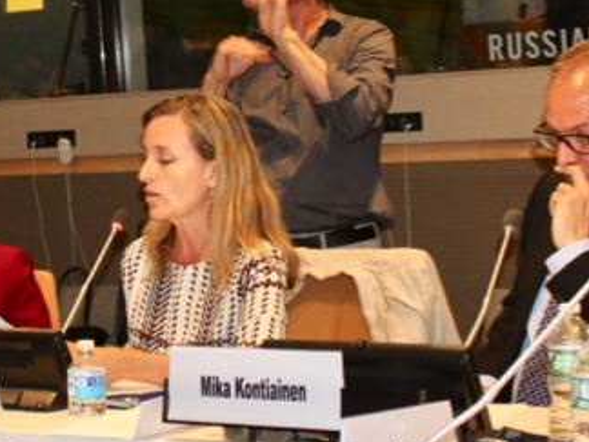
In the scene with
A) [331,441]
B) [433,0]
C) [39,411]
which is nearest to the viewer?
[331,441]

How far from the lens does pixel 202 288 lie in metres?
2.58

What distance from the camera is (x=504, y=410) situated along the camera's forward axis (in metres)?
2.18

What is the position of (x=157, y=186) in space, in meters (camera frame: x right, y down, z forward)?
(-0.26, -0.07, 2.59)

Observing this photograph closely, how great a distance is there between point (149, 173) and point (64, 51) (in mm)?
2915

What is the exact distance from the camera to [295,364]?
1866 mm

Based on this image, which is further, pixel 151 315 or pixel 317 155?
pixel 317 155

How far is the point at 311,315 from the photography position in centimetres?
264

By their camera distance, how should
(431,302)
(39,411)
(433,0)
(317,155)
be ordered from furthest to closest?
(433,0), (317,155), (431,302), (39,411)

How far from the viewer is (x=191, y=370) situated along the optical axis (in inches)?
76.9

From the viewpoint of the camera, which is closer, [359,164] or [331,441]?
[331,441]

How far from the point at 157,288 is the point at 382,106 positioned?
0.86 m

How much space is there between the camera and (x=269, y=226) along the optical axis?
2647 millimetres

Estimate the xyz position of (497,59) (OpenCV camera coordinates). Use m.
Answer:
(0.67, -0.53, 4.58)

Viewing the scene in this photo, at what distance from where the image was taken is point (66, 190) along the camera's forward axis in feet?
16.9

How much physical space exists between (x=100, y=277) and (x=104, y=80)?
80 centimetres

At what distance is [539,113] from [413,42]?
0.73 m

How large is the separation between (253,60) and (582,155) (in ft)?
3.84

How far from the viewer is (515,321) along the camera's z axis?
2456 millimetres

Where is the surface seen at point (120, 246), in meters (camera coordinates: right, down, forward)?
(-0.63, 0.09, 4.96)

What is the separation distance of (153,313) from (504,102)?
6.29 feet

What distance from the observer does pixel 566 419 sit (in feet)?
6.28

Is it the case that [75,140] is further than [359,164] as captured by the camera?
Yes
